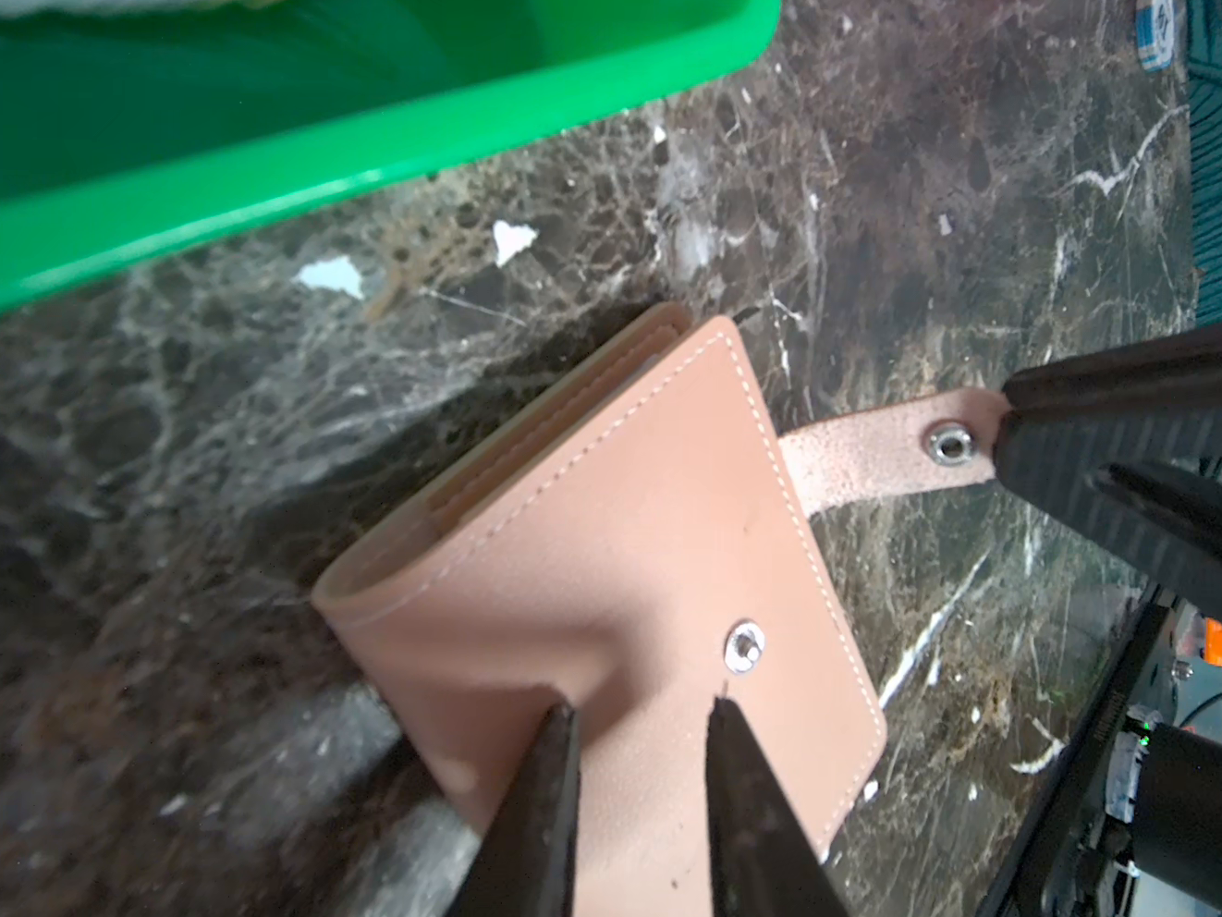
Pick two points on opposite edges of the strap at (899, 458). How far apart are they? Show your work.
Physical size ≈ 1.9 cm
Edges: (889, 406), (907, 495)
Size in pixels = √((907 − 889)² + (495 − 406)²) = 91 px
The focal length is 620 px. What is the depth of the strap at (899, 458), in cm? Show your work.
Distance from the camera = focal length × physical size ÷ size in pixels = 620 × 1.9 ÷ 91 = 12.9 cm
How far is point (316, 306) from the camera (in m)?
0.085
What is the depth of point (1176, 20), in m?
0.343
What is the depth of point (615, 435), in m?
0.097
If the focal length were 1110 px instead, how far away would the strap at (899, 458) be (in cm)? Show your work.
Distance from the camera = focal length × physical size ÷ size in pixels = 1110 × 1.9 ÷ 91 = 23.2 cm
